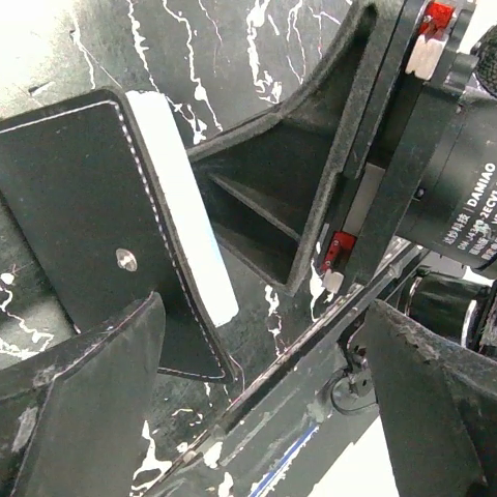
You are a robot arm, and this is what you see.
Straight-line range from the fingertips to the leather seen at [63, 155]: 78 mm.
